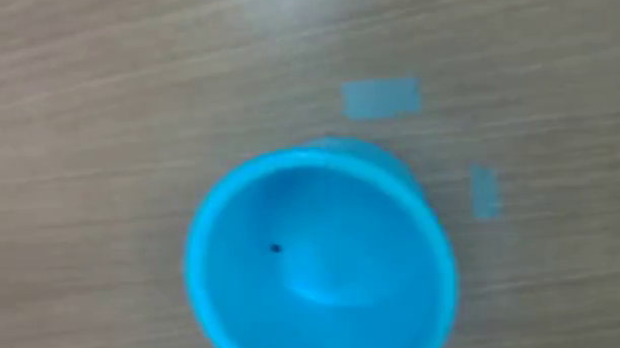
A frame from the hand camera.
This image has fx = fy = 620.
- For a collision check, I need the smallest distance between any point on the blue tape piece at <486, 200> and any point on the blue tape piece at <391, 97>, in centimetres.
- 3.4cm
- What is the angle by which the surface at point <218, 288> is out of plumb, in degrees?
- 3 degrees
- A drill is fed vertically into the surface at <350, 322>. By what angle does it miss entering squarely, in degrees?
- 84 degrees
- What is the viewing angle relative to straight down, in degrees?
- 18 degrees
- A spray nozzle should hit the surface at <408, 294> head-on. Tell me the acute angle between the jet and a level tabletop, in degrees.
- 7 degrees
